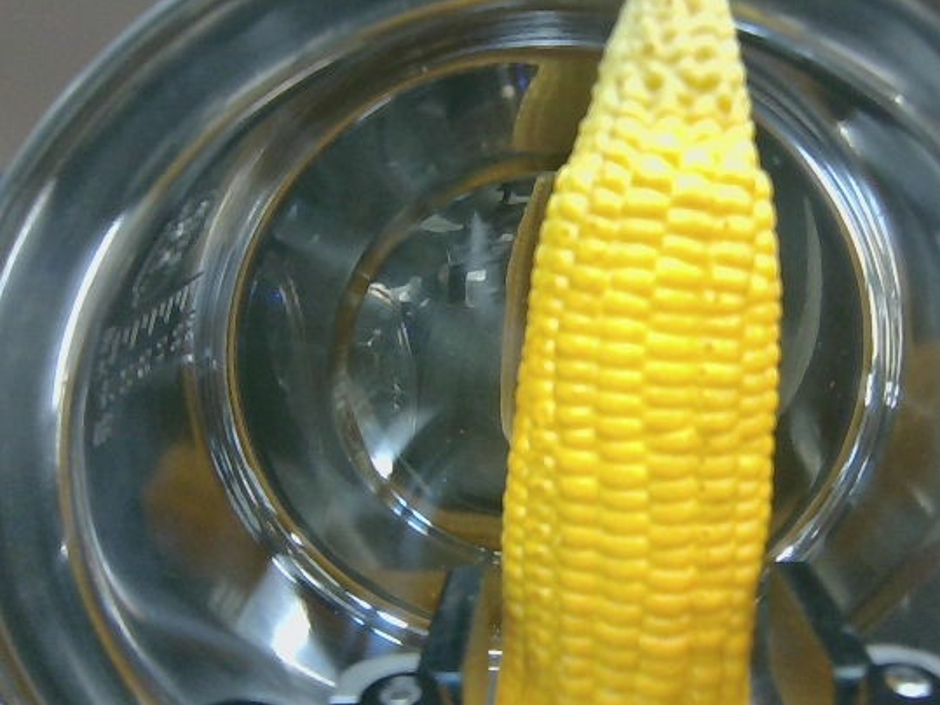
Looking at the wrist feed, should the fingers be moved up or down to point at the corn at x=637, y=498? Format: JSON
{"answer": "up"}
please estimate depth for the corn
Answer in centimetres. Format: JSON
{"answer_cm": 12.9}
